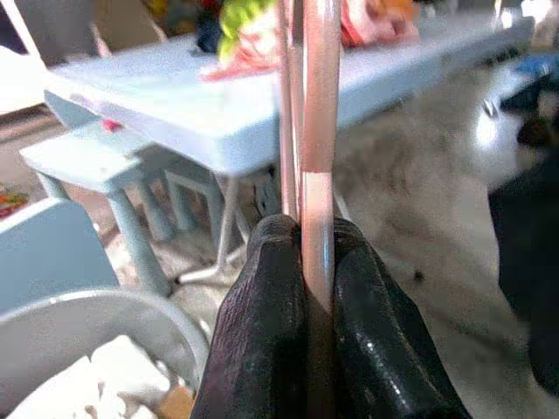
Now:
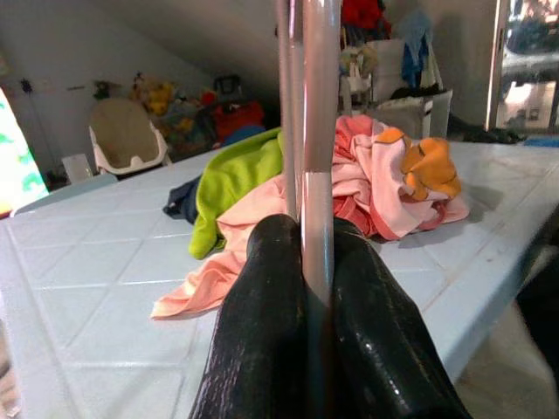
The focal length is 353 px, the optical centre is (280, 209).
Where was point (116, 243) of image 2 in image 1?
[156, 64]
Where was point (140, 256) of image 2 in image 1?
[177, 65]
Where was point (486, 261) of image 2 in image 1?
[420, 51]
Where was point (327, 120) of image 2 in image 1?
moved
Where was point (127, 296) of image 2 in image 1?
[175, 76]
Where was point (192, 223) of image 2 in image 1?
[212, 51]
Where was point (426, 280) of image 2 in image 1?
[377, 58]
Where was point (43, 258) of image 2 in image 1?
[101, 75]
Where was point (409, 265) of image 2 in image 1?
[368, 54]
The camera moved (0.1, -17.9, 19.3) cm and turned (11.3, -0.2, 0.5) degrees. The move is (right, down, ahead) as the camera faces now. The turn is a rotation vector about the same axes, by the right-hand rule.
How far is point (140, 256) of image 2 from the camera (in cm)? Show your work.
In image 1: (177, 65)
Lens distortion: small
Without the rotation = (177, 65) rotated by (-11.3, 0.2, -0.5) degrees = (183, 142)
Parallax in y = 142 − 256 = -114 px
Pixels from centre = 142 − 209 = -67 px
Depth = (focal length × move down − pixels from centre × move ahead) ÷ parallax = (353 × (-17.9) − (-67) × 19.3) ÷ (-114) = (-6318.7 − (-1293.1)) ÷ (-114) = -5025.6 ÷ (-114) = 44.1 cm
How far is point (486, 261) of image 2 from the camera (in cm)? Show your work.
In image 1: (420, 51)
Lens distortion: small
Without the rotation = (420, 51) rotated by (-11.3, 0.2, -0.5) degrees = (411, 127)
Parallax in y = 127 − 261 = -134 px
Pixels from centre = 127 − 209 = -82 px
Depth = (focal length × move down − pixels from centre × move ahead) ÷ parallax = (353 × (-17.9) − (-82) × 19.3) ÷ (-134) = (-6318.7 − (-1582.6)) ÷ (-134) = -4736.1 ÷ (-134) = 35.3 cm
